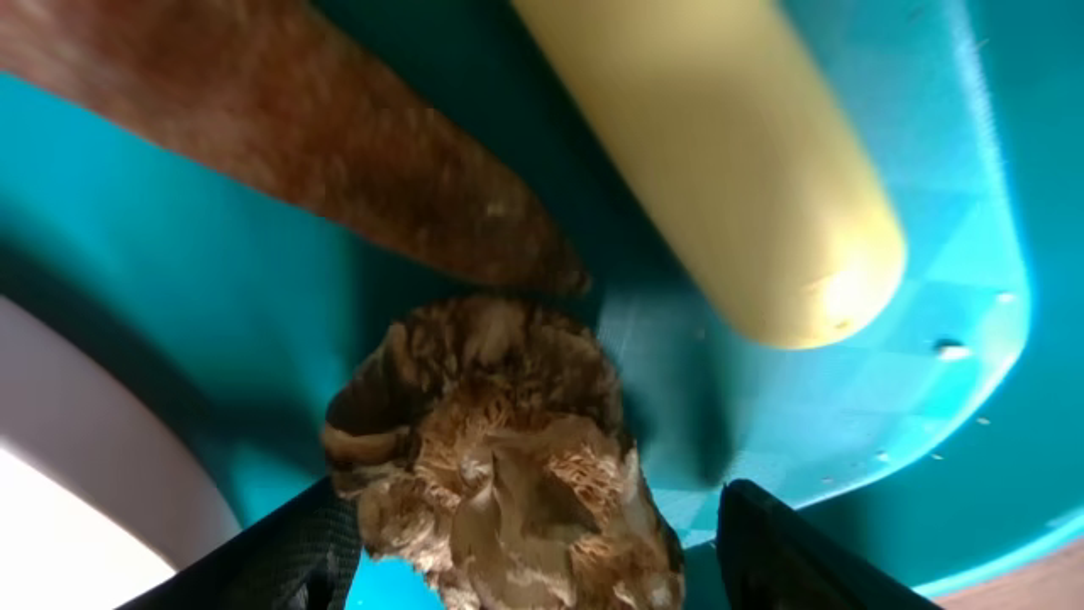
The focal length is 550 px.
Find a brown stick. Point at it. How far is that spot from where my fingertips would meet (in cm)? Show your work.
Where the fingertips would meet: at (538, 501), depth ≈ 9.5 cm
Brown stick: at (234, 78), depth ≈ 4.1 cm
Ahead = object depth - fingertip depth = 4.1 - 9.5 = -5.4 cm
Right of the fingertips ≈ -2.2 cm
Down from the fingertips ≈ -5.1 cm
Distance = √(ahead² + right² + down²) = √((-5.4)² + (-2.2)² + (-5.1)²) = 7.7 cm
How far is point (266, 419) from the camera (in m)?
0.088
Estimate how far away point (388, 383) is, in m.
0.061
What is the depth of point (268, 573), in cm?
6.4
